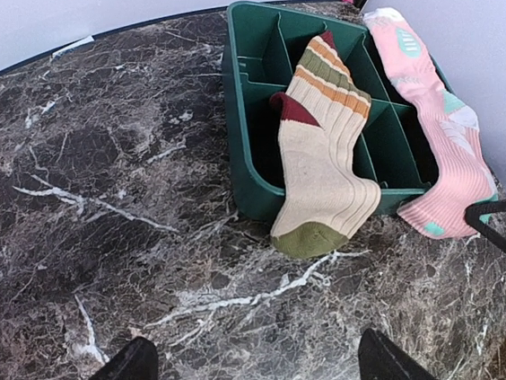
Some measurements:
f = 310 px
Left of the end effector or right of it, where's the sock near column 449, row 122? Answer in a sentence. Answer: Relative to the gripper, the sock near column 449, row 122 is on the right.
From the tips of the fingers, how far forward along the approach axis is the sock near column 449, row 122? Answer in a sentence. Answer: In the gripper's forward direction, the gap from the tips to the sock near column 449, row 122 measures 24.8 cm.
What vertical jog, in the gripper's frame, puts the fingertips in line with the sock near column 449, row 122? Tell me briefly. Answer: Move 3.2 cm up.
